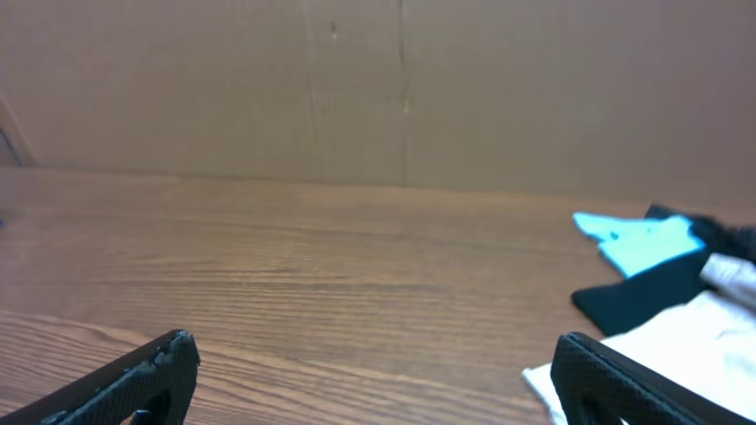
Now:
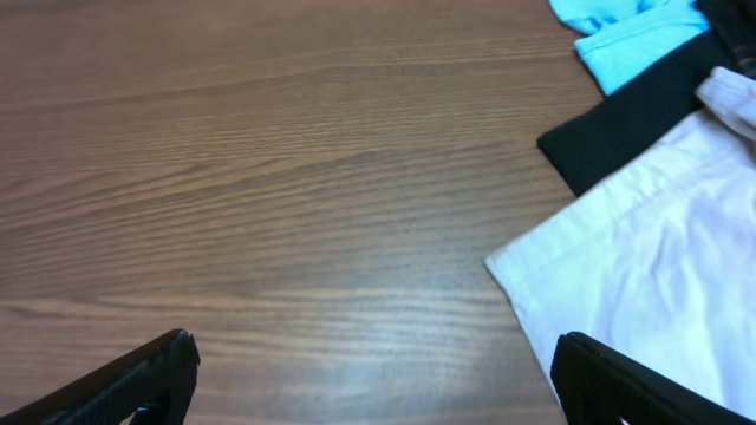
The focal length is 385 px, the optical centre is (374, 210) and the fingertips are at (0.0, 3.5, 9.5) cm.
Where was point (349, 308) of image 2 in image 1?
[388, 389]
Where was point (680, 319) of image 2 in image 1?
out of view
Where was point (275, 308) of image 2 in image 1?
[319, 375]
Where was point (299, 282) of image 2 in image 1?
[346, 360]
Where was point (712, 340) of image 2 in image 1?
out of view
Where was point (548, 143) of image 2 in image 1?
[581, 298]
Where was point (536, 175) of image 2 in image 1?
[570, 321]
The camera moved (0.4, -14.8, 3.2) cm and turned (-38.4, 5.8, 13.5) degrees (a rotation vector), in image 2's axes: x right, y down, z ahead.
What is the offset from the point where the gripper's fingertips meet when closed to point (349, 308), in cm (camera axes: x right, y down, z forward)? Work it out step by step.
Same point in image 1: (388, 389)
Lens distortion: small
Without the rotation = (388, 389) rotated by (38.4, -5.8, -13.5) degrees = (357, 117)
Disparity in y = 117 - 308 = -191 px
Pixels from centre = 117 - 210 = -93 px
Depth = (focal length * move down - pixels from centre * move ahead) / disparity = (385 * (-14.8) - (-93) * 3.2) / (-191) = (-5698 - (-297.6)) / (-191) = -5400.4 / (-191) = 28.3 cm
Right of the camera = (x - centre x) * depth / focal length = (349 - 374) * 28.3 / 385 = -1.8 cm
Down from the camera = (y - centre y) * depth / focal length = (308 - 210) * 28.3 / 385 = 7.2 cm
Offset = (right, down, depth) - fingertips = (-1.8, 7.2, 28.3) - (0.0, 3.5, 9.5) = (-1.8, 3.7, 18.8) cm
Between the fingers? no
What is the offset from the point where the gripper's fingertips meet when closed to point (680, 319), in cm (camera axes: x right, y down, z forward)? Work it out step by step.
Same point in image 1: out of view, so can't triangulate
Depth by eye ≈ 24.6 cm
Right of the camera ≈ 19.9 cm
Down from the camera ≈ 7.0 cm
Offset = (right, down, depth) - fingertips = (19.9, 7.0, 24.6) - (0.0, 3.5, 9.5) = (19.9, 3.5, 15.1) cm
Between the fingers? no
